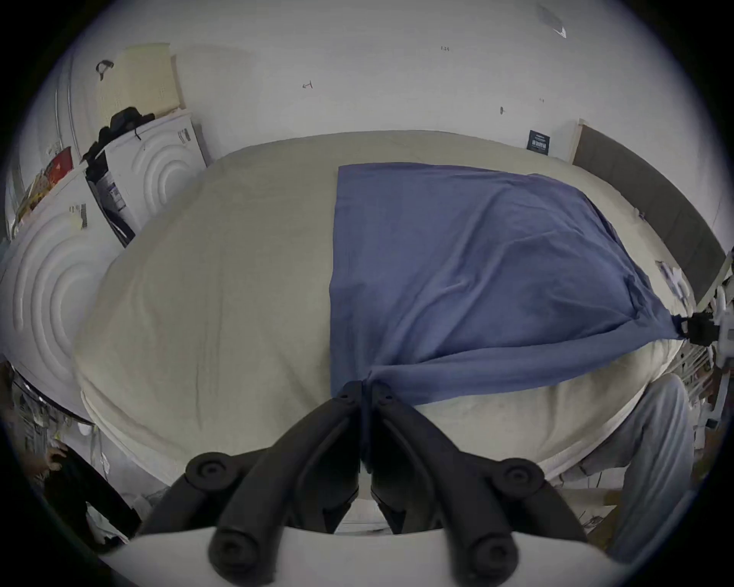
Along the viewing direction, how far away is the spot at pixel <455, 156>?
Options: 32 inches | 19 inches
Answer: 19 inches
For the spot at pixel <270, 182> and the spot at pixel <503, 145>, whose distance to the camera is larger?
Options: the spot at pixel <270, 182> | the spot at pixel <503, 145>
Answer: the spot at pixel <503, 145>
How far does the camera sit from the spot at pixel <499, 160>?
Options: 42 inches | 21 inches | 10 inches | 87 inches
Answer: 21 inches
